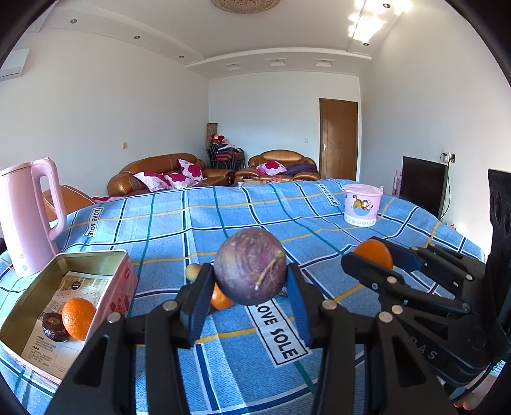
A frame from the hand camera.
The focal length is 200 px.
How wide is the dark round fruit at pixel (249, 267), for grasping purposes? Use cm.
4.1
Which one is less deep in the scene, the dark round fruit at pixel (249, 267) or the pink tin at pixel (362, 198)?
dark round fruit
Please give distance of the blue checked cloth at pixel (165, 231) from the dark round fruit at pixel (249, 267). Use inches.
12.3
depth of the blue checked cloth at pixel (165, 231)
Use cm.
36.6
